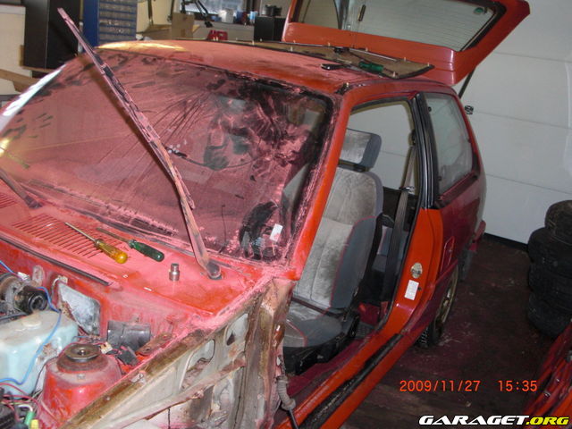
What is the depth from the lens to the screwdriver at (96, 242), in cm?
150.7
